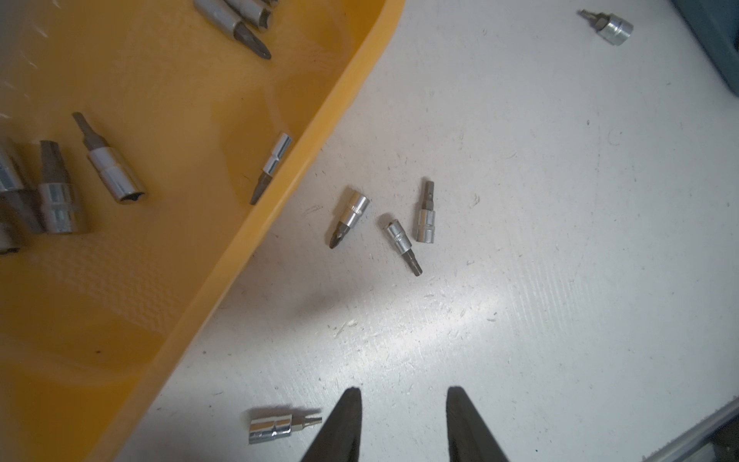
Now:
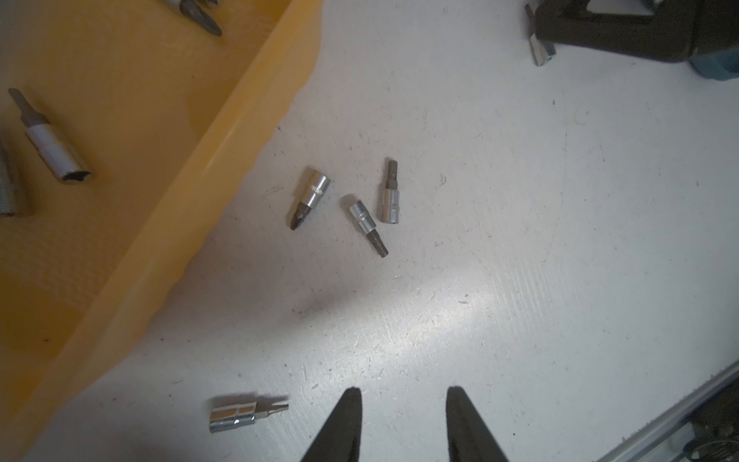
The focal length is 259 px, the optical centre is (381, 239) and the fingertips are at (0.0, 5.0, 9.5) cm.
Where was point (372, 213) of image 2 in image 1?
[408, 232]
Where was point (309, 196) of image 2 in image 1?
[349, 216]
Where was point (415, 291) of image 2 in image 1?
[445, 309]
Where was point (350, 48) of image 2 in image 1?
[392, 69]
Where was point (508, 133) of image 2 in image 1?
[543, 153]
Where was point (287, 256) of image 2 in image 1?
[324, 274]
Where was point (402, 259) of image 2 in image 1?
[435, 277]
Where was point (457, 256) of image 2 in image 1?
[488, 275]
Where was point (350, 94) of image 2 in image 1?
[390, 114]
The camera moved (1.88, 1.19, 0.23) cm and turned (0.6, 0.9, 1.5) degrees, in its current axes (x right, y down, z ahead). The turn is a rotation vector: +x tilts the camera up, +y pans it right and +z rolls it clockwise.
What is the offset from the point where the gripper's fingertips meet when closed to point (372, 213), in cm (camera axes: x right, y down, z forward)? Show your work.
Match in image 1: (408, 232)
Lens distortion: small
With the camera's turn undone = (408, 232) rotated by (-0.6, -0.9, -1.5) degrees = (404, 234)
Disparity in x = 404 - 372 = 32 px
Pixels from centre = 404 - 381 = 23 px
Depth = (focal length * move right - pixels from centre * move ahead) / disparity = (259 * 1.88 - 23 * 0.23) / 32 = (486.92 - 5.29) / 32 = 481.63 / 32 = 15.1 cm
Right of the camera = (x - centre x) * depth / focal length = (372 - 381) * 15.1 / 259 = -0.5 cm
Down from the camera = (y - centre y) * depth / focal length = (213 - 239) * 15.1 / 259 = -1.5 cm
Offset = (right, down, depth) - fingertips = (-0.5, -1.5, 15.1) - (0.0, 5.0, 9.5) = (-0.5, -6.5, 5.6) cm
Between the fingers? no
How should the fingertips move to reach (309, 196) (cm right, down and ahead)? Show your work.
Match in image 1: (349, 216)
Lens distortion: small
With the camera's turn undone = (349, 216) rotated by (-0.6, -0.9, -1.5) degrees = (344, 220)
Disparity in x = 344 - 309 = 35 px
Pixels from centre = 344 - 381 = -37 px
Depth = (focal length * move right - pixels from centre * move ahead) / disparity = (259 * 1.88 - (-37) * 0.23) / 35 = (486.92 - (-8.51)) / 35 = 495.43 / 35 = 14.2 cm
Right of the camera = (x - centre x) * depth / focal length = (309 - 381) * 14.2 / 259 = -3.9 cm
Down from the camera = (y - centre y) * depth / focal length = (196 - 239) * 14.2 / 259 = -2.4 cm
Offset = (right, down, depth) - fingertips = (-3.9, -2.4, 14.2) - (0.0, 5.0, 9.5) = (-3.9, -7.4, 4.7) cm
Between the fingers? no
